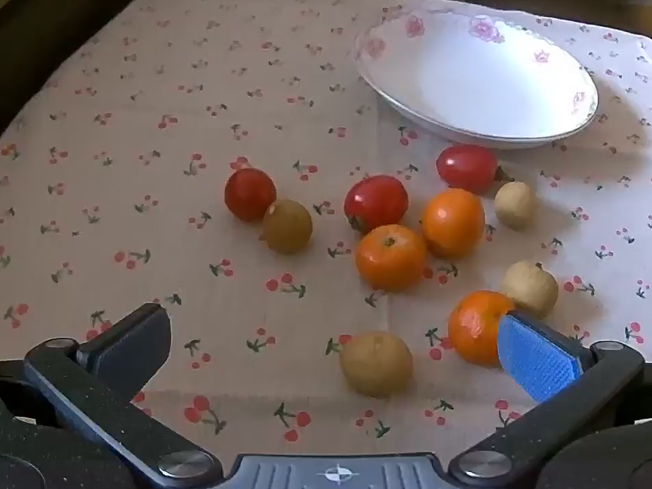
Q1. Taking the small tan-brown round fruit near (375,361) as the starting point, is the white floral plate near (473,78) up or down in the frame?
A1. Up.

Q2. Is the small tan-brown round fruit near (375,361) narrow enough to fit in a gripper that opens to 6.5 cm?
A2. Yep.

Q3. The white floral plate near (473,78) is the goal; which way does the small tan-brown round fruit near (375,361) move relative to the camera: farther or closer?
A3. Farther.

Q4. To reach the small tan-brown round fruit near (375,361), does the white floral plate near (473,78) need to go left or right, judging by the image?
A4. Left.

